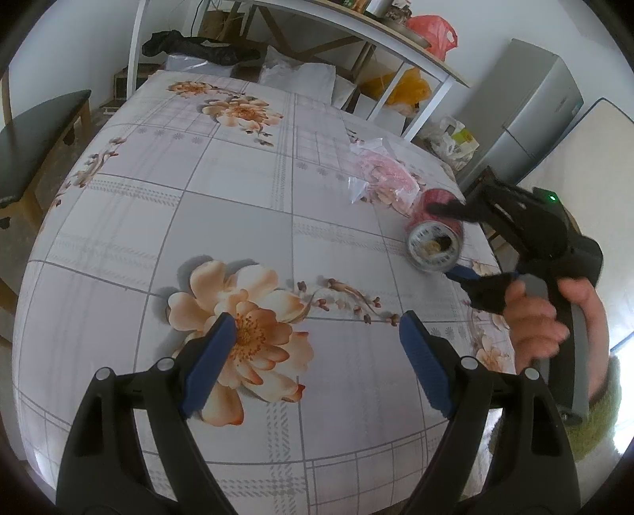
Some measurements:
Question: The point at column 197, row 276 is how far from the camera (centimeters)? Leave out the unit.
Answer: 14.8

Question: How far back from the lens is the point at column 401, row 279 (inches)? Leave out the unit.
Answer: 8.9

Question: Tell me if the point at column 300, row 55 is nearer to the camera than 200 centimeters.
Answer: yes

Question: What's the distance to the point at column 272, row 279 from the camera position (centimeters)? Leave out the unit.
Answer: 17.1

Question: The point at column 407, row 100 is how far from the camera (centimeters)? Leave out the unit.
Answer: 139.4

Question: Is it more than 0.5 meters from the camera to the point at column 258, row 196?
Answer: no

